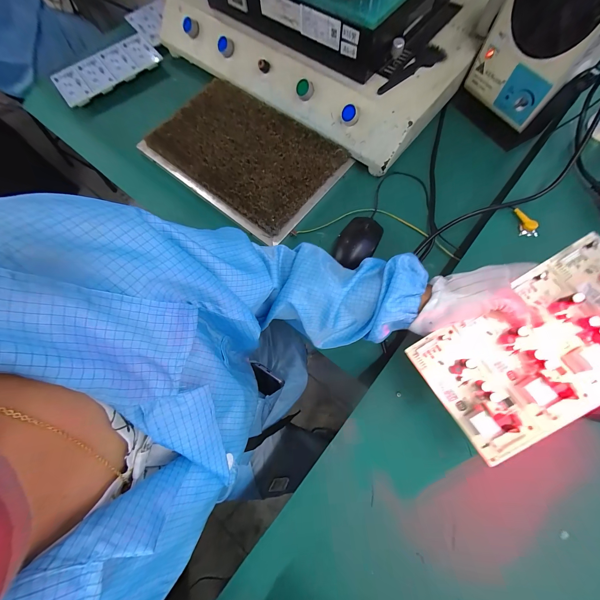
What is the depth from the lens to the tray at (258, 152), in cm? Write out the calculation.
Opposite edges: (183, 105), (315, 205)
Actual size parallel to the image plane ~ 30.4 cm
Size in the image = sqrt((315 - 183)**2 + (205 - 105)**2) = 166 px
Focal length ~ 250 px
Depth = focal length * actual size / size in the image = 250 * 30.4 / 166 = 45.8 cm
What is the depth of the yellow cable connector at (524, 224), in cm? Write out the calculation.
Opposite edges: (518, 208), (526, 236)
Actual size parallel to the image plane ~ 4.3 cm
Size in the image = sqrt((526 - 518)**2 + (236 - 208)**2) = 29 px
Depth = focal length * actual size / size in the image = 250 * 4.3 / 29 = 37.1 cm
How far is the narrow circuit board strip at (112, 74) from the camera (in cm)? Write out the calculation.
Opposite edges: (60, 94), (154, 47)
Actual size parallel to the image plane ~ 23.0 cm
Size in the image = sqrt((154 - 60)**2 + (94 - 47)**2) = 105 px
Depth = focal length * actual size / size in the image = 250 * 23.0 / 105 = 54.8 cm
